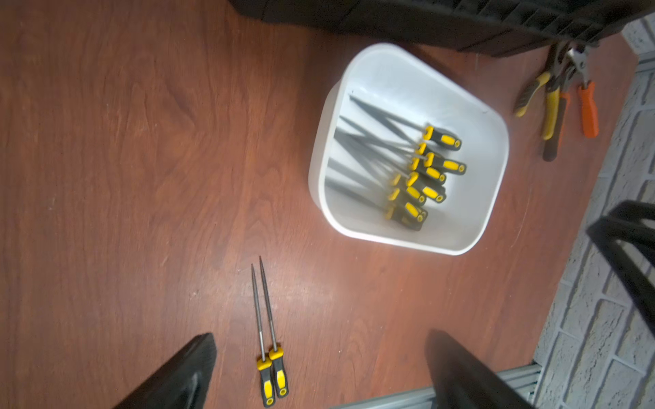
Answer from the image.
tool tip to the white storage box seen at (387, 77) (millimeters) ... 242
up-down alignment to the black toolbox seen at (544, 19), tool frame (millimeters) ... up 139
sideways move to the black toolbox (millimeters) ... right 203
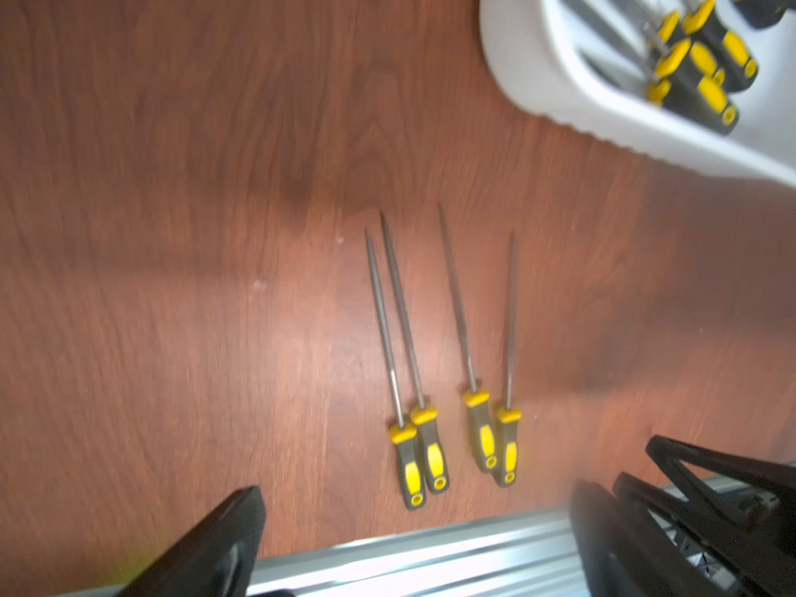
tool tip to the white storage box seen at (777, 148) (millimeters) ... 303
